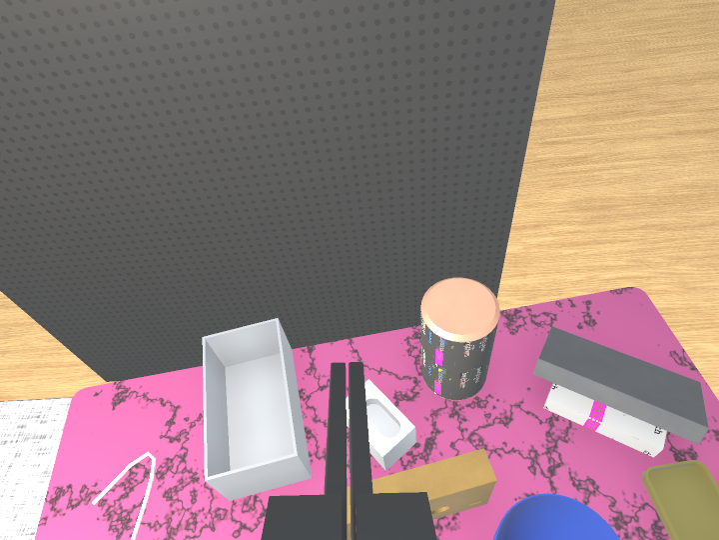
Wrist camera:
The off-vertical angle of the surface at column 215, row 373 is 0°.
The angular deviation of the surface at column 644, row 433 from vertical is 90°.
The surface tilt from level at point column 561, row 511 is 87°.
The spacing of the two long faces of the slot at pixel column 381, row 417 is 2.0cm.
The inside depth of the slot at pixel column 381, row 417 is 1.3cm.
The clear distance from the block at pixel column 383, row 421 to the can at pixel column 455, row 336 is 4.7cm.
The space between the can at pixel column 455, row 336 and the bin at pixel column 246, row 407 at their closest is 13.0cm.
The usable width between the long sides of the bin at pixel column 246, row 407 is 7.3cm.
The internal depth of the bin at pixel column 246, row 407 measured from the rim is 6.2cm.
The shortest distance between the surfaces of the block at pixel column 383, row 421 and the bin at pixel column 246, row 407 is 3.9cm.
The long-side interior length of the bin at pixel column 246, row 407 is 13.7cm.
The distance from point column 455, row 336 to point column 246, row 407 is 24.1cm.
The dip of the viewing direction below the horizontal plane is 50°.
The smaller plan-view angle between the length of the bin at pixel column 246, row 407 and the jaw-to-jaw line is 79°.
